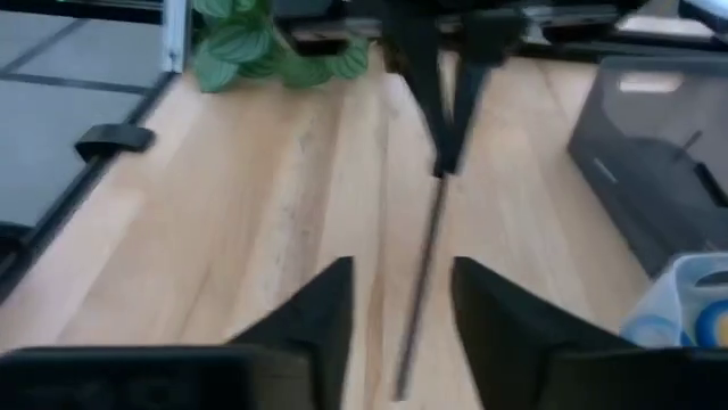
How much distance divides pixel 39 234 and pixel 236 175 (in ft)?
0.46

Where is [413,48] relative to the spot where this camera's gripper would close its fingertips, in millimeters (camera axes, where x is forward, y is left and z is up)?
(69, -13, 96)

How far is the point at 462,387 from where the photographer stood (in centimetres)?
20.4

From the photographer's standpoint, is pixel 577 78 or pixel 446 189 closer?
pixel 446 189

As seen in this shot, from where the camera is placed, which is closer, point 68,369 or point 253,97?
point 68,369

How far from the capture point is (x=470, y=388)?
8.03 inches

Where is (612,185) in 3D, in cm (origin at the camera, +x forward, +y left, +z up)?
(29.6, -20.2, 1.7)

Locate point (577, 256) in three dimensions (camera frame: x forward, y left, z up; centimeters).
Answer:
(27.0, -15.7, -3.8)

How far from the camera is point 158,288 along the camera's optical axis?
233 millimetres

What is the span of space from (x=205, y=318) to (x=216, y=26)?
293 millimetres

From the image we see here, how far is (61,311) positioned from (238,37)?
0.926 ft

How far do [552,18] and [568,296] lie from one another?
17.5 centimetres

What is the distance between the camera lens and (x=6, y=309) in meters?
0.22

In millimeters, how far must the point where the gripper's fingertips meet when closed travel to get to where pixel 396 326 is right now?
130

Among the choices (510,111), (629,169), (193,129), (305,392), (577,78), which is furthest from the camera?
(577,78)

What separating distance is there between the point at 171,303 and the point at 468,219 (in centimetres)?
21.7

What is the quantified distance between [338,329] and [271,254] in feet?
0.62

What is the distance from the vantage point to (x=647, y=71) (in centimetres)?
32.3

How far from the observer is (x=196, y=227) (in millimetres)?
266

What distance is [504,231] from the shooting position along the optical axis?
0.925 feet

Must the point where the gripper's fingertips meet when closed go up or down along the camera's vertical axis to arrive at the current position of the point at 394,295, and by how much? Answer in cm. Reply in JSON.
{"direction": "down", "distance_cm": 4.0}

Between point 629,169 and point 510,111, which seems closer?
point 629,169

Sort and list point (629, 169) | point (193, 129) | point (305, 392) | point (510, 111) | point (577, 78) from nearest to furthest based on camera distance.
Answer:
point (305, 392), point (629, 169), point (193, 129), point (510, 111), point (577, 78)

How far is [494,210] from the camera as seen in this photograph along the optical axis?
296 mm

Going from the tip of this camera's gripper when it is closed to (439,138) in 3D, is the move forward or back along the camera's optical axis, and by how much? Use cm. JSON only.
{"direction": "forward", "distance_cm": 7.8}

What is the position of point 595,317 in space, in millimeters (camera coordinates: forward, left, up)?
(238, -151, -73)

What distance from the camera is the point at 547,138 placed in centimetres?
36.5
